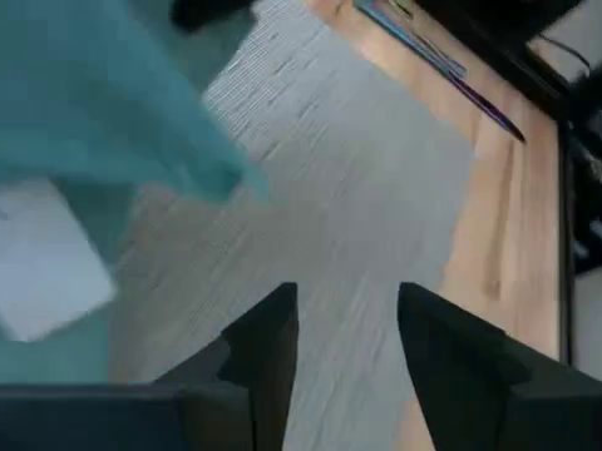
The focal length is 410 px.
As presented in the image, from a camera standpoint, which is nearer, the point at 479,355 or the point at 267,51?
the point at 479,355

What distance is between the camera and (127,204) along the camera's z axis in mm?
194

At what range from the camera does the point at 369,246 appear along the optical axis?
0.257 meters

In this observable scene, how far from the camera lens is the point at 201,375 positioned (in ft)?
0.198

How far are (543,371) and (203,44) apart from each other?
0.143 meters

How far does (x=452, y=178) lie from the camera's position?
335 mm

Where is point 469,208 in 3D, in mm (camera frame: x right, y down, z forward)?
(138, -14, 328)

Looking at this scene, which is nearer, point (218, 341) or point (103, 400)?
point (103, 400)

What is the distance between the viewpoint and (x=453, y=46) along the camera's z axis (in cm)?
45.5

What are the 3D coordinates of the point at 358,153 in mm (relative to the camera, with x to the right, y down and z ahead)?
(41, -52, 292)

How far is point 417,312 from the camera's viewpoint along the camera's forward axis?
89 mm

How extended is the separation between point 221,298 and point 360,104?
0.200 m

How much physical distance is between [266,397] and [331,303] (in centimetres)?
16.0

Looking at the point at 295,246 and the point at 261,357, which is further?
the point at 295,246

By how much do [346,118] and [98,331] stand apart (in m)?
0.219

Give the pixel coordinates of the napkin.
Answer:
(59, 138)

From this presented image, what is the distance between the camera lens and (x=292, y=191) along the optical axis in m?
0.247

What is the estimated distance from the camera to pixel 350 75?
33.2 centimetres
